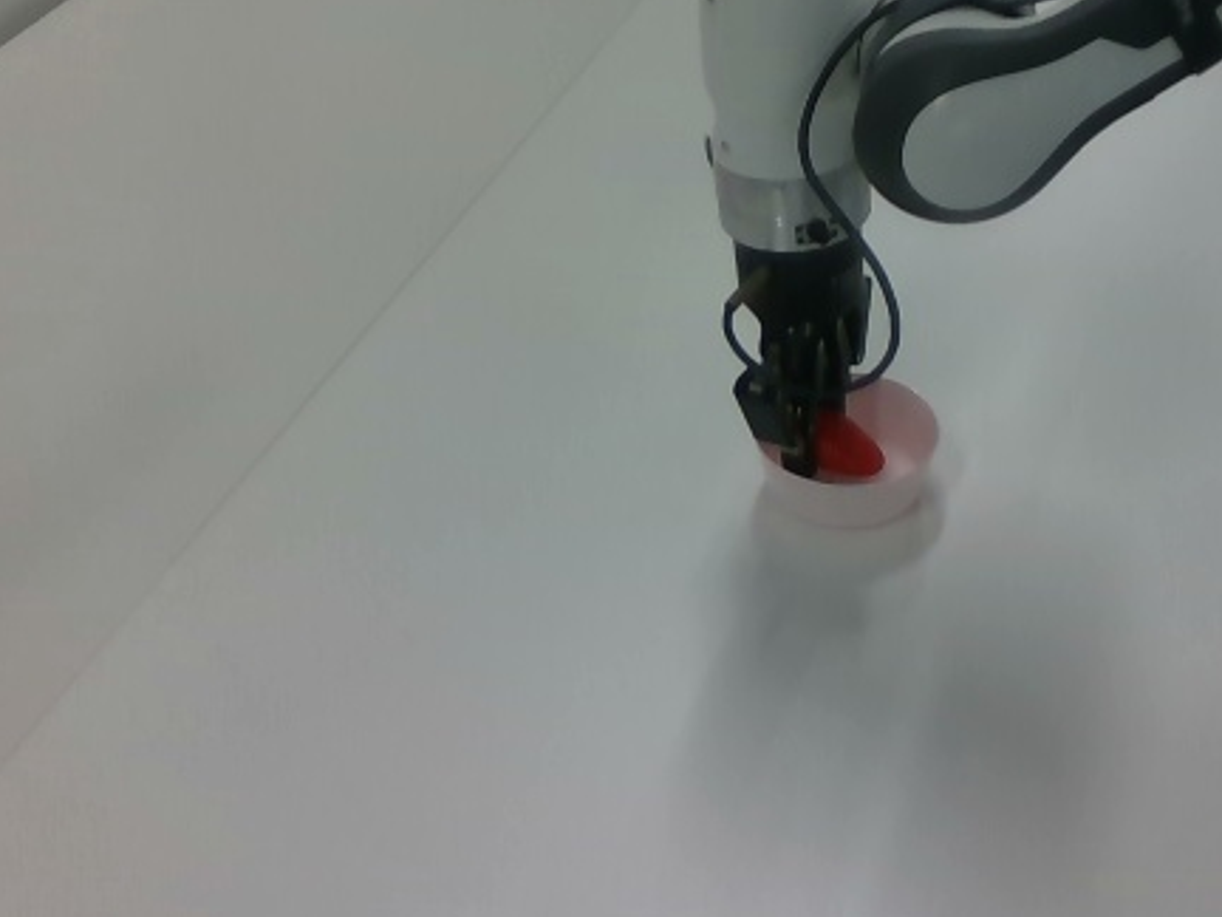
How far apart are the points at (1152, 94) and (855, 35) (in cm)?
15.9
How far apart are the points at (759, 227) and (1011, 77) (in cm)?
19.1
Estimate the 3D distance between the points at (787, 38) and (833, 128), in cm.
6.4
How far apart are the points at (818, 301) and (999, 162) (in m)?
0.19
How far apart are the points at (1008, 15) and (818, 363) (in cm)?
25.5
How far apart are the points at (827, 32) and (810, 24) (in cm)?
1.2
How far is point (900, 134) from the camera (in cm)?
81.5
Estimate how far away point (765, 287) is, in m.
0.98
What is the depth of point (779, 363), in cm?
100.3
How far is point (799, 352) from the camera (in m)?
1.01
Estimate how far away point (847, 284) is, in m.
0.98
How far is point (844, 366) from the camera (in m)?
1.05
